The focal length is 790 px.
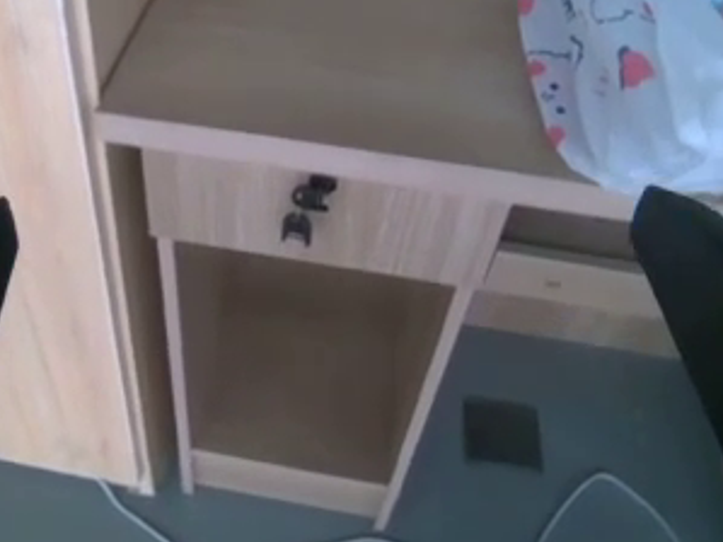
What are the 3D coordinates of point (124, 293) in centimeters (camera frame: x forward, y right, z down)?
(67.4, -20.9, 2.1)

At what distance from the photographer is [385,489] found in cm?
93.8

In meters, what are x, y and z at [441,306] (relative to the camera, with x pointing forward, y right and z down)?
(0.737, 0.069, 0.032)

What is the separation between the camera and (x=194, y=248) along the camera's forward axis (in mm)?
732

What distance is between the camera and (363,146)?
21.29 inches

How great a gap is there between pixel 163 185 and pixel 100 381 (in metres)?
0.275

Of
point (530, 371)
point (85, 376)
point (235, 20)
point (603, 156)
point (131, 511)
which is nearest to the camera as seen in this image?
point (603, 156)

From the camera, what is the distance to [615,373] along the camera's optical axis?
1.210 m

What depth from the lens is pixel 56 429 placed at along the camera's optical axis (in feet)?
2.774

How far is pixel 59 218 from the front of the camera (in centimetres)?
60.1

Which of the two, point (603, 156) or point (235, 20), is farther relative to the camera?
point (235, 20)

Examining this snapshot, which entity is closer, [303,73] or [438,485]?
[303,73]

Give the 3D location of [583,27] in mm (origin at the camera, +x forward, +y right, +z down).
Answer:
(542, 144, -160)

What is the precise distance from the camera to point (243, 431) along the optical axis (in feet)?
3.108

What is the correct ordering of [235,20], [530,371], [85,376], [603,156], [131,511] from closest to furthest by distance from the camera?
[603,156] < [235,20] < [85,376] < [131,511] < [530,371]

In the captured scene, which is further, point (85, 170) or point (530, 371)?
point (530, 371)

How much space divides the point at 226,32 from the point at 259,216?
0.477 feet

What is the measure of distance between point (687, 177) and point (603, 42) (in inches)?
3.88

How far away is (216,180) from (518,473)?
69.0 cm

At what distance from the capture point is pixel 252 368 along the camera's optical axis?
99.4cm

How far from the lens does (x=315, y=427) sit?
96.7 cm

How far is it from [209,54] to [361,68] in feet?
0.375

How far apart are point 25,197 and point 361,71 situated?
0.275 m
